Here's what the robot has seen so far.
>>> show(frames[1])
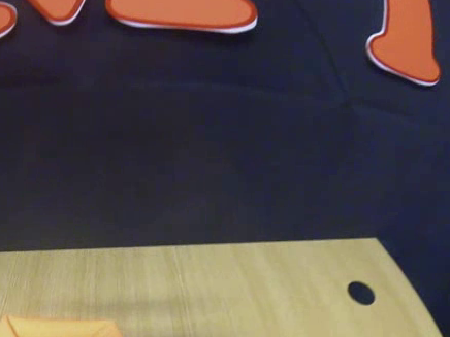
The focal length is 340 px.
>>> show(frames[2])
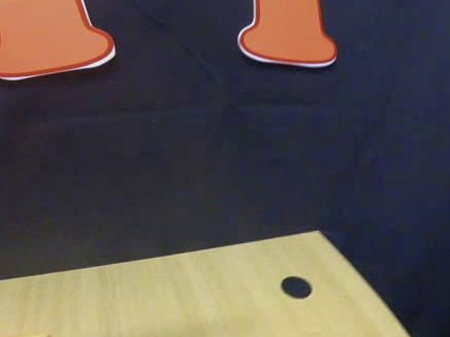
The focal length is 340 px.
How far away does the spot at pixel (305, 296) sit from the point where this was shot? around 0.494 meters
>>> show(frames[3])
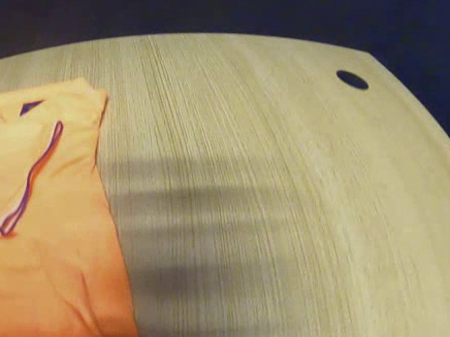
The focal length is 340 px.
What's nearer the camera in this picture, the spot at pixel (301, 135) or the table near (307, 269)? the table near (307, 269)
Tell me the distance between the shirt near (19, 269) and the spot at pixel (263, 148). around 0.274 meters
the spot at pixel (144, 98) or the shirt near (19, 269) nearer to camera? the shirt near (19, 269)
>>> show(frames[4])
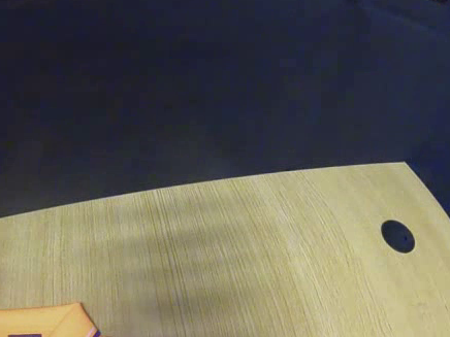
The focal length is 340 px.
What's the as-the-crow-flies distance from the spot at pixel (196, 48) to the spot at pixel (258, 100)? around 0.093 meters
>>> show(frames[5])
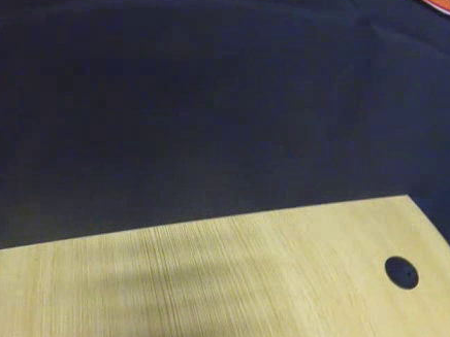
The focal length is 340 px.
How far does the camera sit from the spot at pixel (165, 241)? around 0.395 meters
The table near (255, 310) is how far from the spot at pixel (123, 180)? around 0.206 meters
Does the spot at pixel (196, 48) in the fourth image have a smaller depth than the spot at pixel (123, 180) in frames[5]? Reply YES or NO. YES
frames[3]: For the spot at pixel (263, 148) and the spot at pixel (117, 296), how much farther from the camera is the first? around 0.144 meters
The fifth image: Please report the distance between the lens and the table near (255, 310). around 0.317 meters
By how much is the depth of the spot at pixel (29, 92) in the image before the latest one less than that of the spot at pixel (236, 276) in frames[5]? 0.100 meters
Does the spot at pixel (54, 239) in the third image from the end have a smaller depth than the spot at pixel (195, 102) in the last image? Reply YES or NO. YES
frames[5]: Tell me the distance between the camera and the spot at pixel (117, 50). around 0.232 meters
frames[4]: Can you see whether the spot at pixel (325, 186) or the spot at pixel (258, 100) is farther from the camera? the spot at pixel (325, 186)
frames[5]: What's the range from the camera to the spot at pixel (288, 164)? around 0.373 meters
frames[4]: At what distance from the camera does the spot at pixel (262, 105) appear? around 0.349 meters
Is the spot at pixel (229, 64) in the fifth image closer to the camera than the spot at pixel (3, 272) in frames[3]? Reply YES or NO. NO
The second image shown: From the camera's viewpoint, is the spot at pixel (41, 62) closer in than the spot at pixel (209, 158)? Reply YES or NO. YES
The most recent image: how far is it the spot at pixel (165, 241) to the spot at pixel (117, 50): around 0.265 meters
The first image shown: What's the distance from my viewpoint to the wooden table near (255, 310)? around 0.429 meters
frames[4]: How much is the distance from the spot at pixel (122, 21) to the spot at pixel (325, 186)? around 0.367 meters
